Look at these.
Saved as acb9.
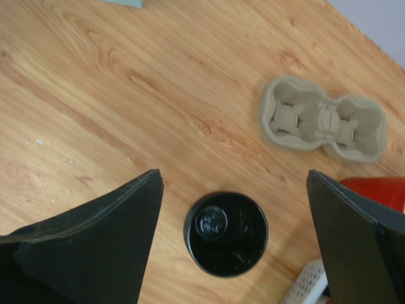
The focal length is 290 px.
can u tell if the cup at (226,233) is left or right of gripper left
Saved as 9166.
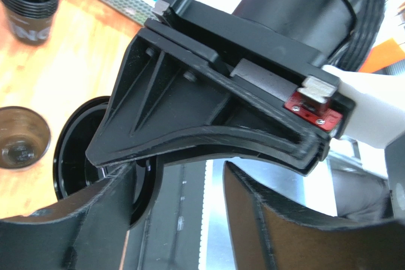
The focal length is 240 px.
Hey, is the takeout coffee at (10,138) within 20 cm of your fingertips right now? nope
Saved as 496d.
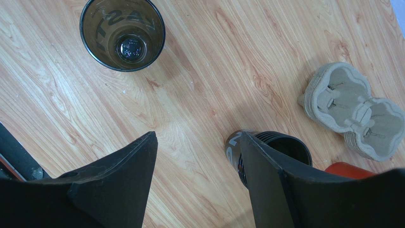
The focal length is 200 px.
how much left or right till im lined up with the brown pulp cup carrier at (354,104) 26.8 cm to the right
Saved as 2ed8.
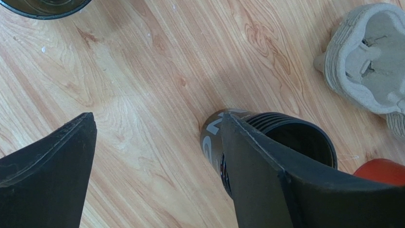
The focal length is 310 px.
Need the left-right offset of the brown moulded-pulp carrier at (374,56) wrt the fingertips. 25.6 cm to the right
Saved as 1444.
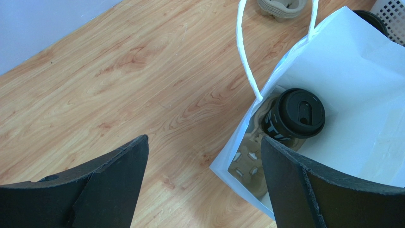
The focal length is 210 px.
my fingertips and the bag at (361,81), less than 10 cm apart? nope
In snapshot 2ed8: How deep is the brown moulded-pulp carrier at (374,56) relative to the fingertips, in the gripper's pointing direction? 18.0 cm
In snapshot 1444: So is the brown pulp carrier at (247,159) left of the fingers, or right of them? right
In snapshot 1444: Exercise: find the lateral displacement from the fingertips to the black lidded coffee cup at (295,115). 14.5 cm to the right
